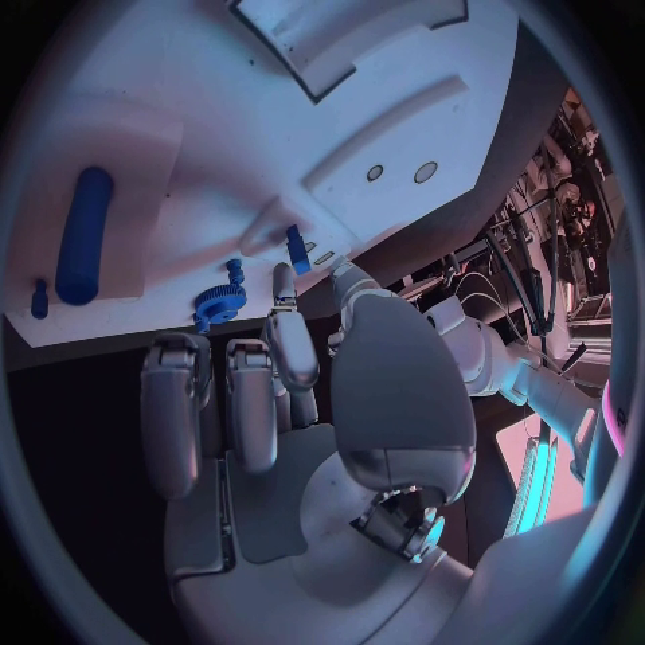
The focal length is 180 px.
Q1. Order the small blue peg at pixel (297,250) and point (313,290) by distance to the camera: which is closest?
A1. the small blue peg at pixel (297,250)

Q2. Order point (411,242) and point (304,159) by distance to the camera: which is closest?
A2. point (304,159)

Q3. Order point (284,152) and point (268,296) by distance to the camera: which is closest?
A3. point (284,152)

Q4. Need depth of point (437,227) from the camera. A rough figure will do.
A4. ~26 cm

Q5. How far does the camera sit from point (450,227)? A rough figure will do.
A5. ~28 cm

